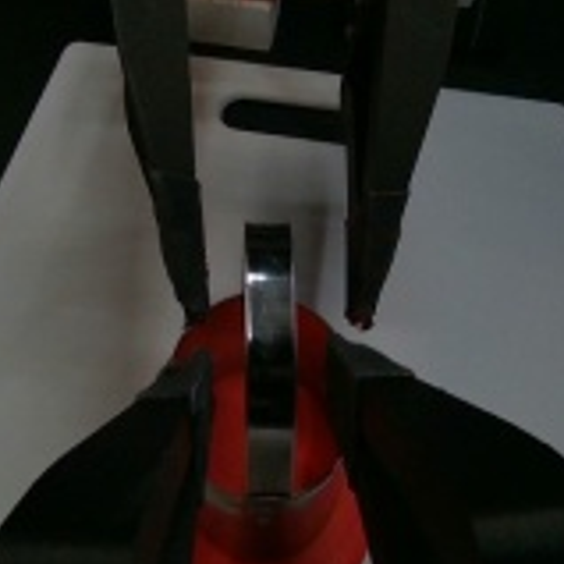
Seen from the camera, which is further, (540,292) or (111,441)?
(540,292)

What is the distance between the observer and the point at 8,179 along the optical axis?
10.56 inches

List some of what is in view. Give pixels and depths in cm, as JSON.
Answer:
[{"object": "cutter", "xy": [267, 381], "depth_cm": 12.7}]

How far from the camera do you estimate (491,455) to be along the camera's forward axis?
0.086 metres

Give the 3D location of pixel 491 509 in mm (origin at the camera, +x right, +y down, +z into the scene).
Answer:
(28, 23, 75)

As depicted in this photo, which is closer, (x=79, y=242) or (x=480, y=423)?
(x=480, y=423)

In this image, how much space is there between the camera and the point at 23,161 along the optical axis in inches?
10.80

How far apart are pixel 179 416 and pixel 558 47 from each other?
32.2 centimetres

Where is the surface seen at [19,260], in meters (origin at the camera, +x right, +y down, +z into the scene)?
(-0.119, -0.007, 0.244)

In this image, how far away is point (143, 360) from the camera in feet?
0.730

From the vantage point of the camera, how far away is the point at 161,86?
0.509 feet

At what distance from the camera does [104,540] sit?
70 millimetres

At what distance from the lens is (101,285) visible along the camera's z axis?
0.786 feet

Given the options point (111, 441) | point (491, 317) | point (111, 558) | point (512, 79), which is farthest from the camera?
point (512, 79)

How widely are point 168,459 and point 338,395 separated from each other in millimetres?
56

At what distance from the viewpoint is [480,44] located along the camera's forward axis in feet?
1.079

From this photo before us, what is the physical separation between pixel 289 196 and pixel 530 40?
0.583ft
